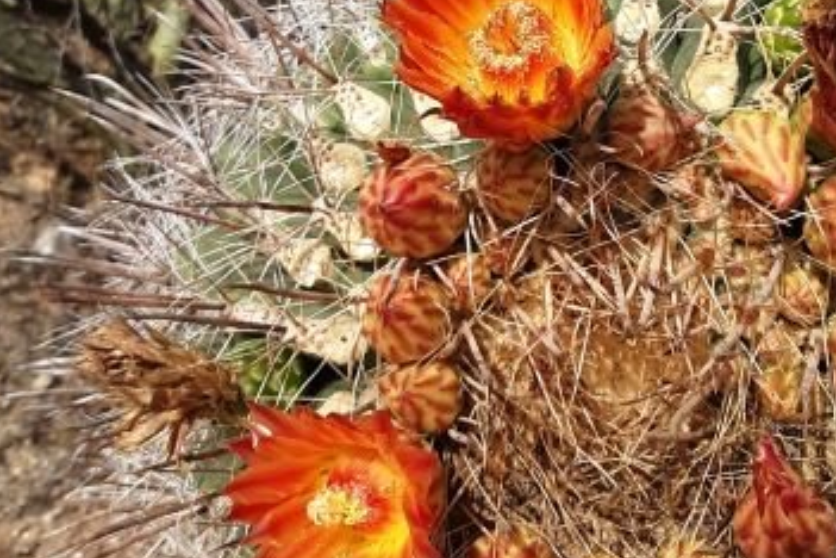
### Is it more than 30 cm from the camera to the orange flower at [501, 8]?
Yes.

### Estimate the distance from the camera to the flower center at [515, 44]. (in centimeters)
Roughly 46.1 cm.

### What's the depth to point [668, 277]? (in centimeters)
Roughly 46.1 cm.

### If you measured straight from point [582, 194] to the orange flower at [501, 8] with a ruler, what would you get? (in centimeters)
Roughly 4.5 cm.

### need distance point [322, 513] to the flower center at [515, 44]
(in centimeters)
Roughly 10.9 cm.

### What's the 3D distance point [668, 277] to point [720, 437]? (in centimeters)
Roughly 3.7 cm.

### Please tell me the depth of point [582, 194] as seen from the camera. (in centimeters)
Roughly 47.1 cm.

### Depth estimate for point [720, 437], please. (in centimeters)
Roughly 46.0 cm.

